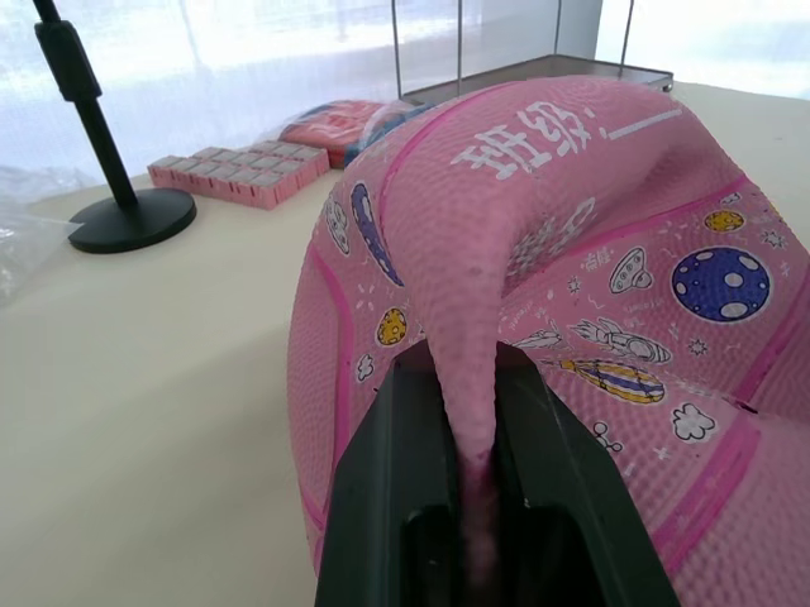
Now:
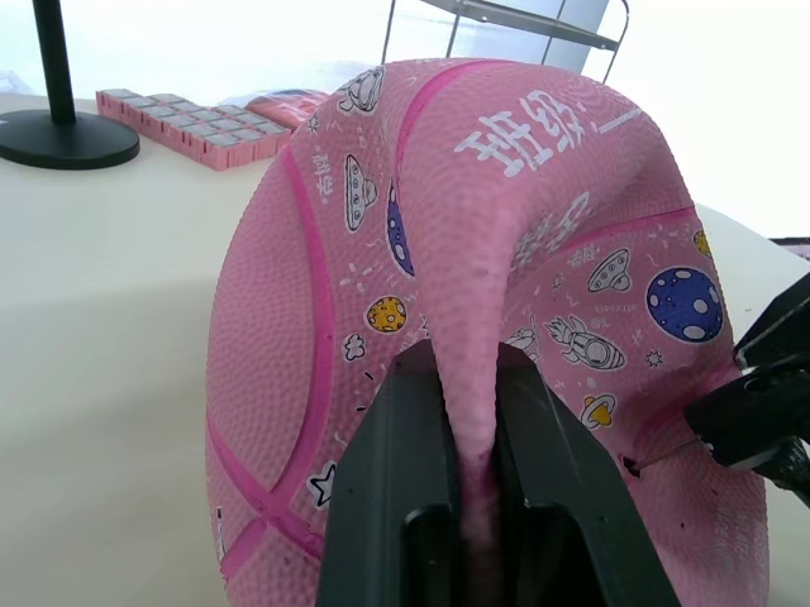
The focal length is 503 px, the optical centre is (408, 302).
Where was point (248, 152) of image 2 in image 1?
[292, 183]
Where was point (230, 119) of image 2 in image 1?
[268, 156]
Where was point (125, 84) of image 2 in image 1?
[170, 148]
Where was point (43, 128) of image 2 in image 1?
[113, 215]
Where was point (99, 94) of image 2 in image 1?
[150, 168]
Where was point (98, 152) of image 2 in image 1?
[162, 224]
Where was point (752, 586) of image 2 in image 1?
out of view
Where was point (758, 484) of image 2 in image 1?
out of view
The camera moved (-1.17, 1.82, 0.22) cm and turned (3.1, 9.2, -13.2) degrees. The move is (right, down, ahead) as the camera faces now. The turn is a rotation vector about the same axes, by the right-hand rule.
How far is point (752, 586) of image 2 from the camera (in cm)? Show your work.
Same point in image 1: out of view, so can't triangulate
Depth by eye ≈ 12.7 cm
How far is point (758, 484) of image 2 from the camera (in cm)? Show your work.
Same point in image 1: out of view, so can't triangulate
Depth by eye ≈ 13.6 cm
